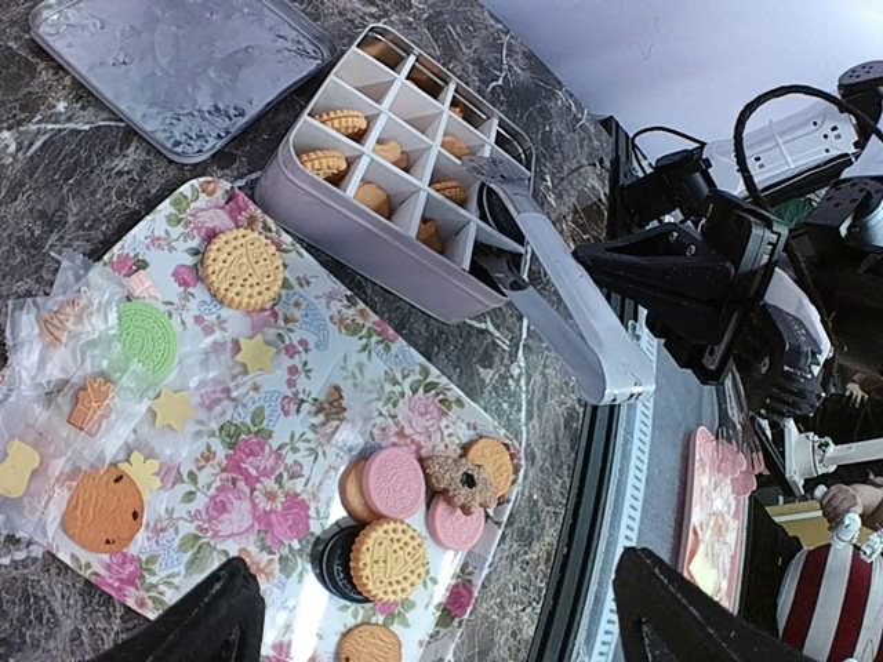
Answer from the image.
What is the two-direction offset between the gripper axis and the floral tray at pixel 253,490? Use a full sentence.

The alignment correction needed for the floral tray at pixel 253,490 in gripper coordinates is 96 millimetres to the left and 80 millimetres down.

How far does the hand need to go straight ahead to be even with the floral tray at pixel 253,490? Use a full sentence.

For the fingertips to be even with the floral tray at pixel 253,490, the arm must advance 112 millimetres.

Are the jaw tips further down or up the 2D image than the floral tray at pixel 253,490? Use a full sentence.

The jaw tips are further down in the 2D image.

